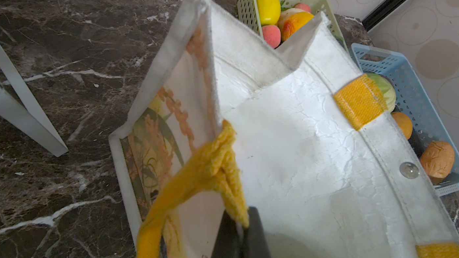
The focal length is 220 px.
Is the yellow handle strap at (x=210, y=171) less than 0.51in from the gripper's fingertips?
no
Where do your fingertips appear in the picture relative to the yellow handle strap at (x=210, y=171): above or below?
below
